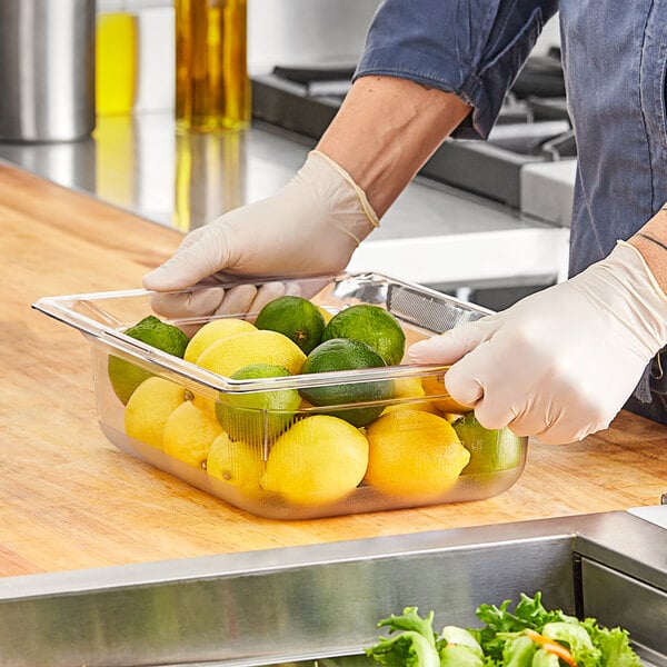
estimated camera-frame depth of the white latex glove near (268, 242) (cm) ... 177
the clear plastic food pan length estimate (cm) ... 32
